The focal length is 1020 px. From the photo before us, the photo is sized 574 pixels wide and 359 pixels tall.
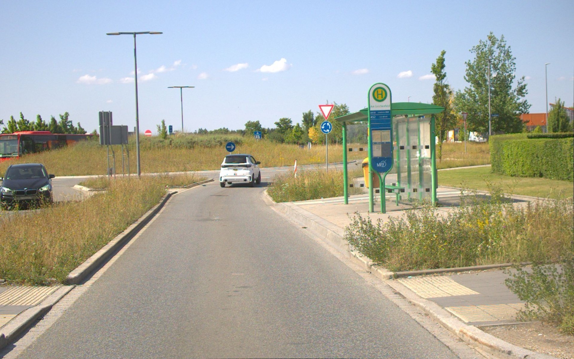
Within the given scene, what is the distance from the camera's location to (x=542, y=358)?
745 cm

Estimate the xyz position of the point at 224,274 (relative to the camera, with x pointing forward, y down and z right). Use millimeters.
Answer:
(13759, 1311, -806)

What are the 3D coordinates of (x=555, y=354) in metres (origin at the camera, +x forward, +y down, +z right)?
(7.67, 1.33, 2.03)

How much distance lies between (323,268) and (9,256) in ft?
14.2

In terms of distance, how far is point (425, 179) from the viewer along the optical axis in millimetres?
24064

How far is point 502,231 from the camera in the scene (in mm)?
13795

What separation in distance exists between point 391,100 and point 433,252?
1055 cm

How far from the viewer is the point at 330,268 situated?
1452 cm

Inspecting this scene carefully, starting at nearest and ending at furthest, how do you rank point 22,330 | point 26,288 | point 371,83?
1. point 22,330
2. point 26,288
3. point 371,83

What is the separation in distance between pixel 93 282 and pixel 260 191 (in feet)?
97.0

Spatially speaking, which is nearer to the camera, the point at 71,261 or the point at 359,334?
the point at 359,334

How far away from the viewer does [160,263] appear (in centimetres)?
1517

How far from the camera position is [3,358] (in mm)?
7959

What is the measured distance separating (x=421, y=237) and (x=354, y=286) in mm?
1179

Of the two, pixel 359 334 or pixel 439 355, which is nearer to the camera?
pixel 439 355

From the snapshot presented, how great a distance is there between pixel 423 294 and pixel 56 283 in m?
4.43

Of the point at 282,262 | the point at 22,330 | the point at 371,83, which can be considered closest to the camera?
the point at 22,330

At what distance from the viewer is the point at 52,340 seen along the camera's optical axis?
28.7 feet

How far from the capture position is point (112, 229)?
1866 centimetres

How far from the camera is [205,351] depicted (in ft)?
27.0

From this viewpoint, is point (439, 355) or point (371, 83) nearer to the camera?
point (439, 355)

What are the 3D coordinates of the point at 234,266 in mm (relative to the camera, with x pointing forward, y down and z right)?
(14789, 1292, -725)

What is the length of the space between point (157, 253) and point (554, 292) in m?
9.65
